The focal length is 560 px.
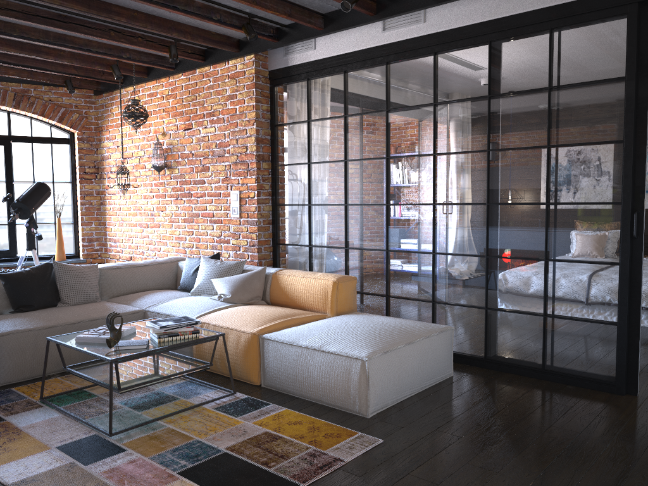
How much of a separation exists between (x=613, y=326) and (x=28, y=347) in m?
3.85

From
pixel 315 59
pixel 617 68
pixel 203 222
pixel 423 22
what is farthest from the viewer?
pixel 203 222

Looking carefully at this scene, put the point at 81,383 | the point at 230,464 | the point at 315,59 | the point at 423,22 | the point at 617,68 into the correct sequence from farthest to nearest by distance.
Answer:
the point at 315,59 > the point at 423,22 > the point at 81,383 > the point at 617,68 > the point at 230,464

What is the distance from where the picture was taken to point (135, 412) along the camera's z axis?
10.7ft

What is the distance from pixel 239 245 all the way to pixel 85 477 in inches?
124

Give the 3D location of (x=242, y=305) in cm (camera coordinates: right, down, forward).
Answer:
(-64, 47, 445)

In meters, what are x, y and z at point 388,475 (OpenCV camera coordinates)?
(0.29, 1.02, 2.49)

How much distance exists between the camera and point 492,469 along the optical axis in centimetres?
253

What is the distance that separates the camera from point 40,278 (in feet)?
14.5

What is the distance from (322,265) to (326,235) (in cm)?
27

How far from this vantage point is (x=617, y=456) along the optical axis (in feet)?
8.71

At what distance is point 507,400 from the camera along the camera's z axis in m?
3.41

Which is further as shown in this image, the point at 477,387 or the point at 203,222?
the point at 203,222

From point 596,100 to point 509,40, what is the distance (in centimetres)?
73

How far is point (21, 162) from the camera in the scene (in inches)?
1566

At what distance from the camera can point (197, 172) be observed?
5.81 m

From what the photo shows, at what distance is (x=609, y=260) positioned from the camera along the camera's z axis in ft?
11.5

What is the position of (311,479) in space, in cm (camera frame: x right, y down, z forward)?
(-6, 101, 244)

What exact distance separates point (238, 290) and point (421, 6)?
2.54 meters

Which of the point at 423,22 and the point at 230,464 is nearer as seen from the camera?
the point at 230,464

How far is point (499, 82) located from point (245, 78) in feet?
7.93

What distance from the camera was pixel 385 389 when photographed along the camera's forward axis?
3.24 metres
